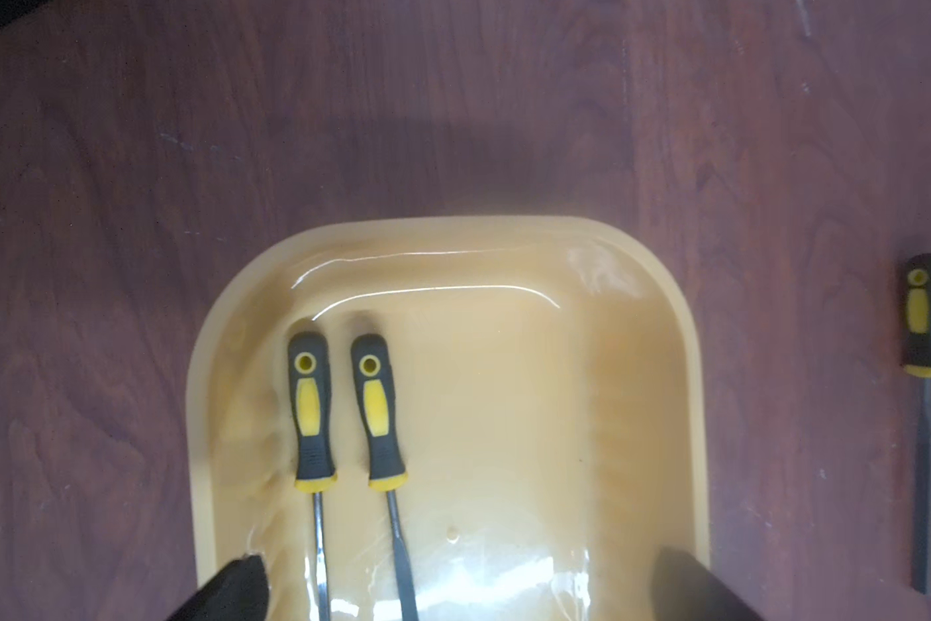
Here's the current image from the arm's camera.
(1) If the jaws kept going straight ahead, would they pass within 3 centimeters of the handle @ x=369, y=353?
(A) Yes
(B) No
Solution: (B)
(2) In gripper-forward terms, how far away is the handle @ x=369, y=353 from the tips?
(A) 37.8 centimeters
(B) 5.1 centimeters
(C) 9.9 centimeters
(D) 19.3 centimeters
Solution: (C)
